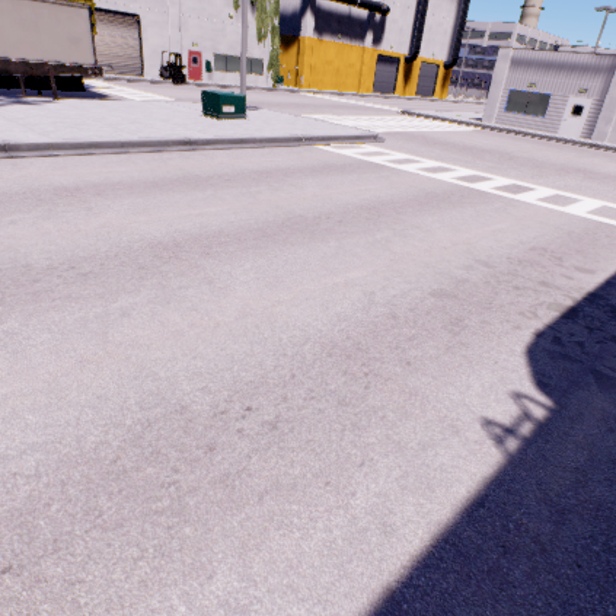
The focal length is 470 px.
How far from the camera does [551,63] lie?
31622mm

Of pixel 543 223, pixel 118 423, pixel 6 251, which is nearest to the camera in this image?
pixel 118 423

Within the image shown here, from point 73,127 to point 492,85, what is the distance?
30.6 metres

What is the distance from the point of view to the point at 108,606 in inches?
99.4

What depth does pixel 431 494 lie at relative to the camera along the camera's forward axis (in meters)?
3.38

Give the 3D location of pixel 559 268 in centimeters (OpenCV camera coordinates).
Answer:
(450, -69, 816)

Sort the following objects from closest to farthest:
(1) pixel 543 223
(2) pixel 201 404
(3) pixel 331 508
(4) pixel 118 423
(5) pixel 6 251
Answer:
(3) pixel 331 508, (4) pixel 118 423, (2) pixel 201 404, (5) pixel 6 251, (1) pixel 543 223

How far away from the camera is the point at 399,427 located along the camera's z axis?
4025 mm

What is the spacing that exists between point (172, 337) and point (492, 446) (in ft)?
11.0

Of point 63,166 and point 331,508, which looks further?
point 63,166

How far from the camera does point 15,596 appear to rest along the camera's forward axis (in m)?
2.54

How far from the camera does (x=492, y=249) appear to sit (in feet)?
28.8

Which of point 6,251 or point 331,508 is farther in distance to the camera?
point 6,251

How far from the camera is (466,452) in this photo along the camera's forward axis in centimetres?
381

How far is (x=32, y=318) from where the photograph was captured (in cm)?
515

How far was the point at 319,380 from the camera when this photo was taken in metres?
4.55

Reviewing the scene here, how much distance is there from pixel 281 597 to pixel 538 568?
5.47 feet

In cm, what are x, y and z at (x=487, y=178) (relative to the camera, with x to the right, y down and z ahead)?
(603, -432, 1560)

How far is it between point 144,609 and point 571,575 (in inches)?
103

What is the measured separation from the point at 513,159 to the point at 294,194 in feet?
45.3

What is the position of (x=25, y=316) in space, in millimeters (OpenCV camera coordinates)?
(-3038, 106, 5160)

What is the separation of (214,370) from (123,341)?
109cm

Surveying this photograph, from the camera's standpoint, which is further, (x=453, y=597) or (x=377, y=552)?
(x=377, y=552)
